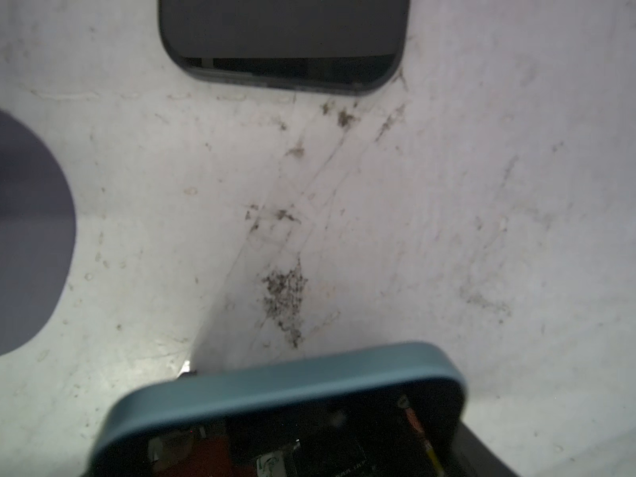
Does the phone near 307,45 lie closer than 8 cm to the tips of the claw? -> Nope.
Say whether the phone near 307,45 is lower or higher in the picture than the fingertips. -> Higher.
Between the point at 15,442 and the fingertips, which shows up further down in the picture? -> The point at 15,442.
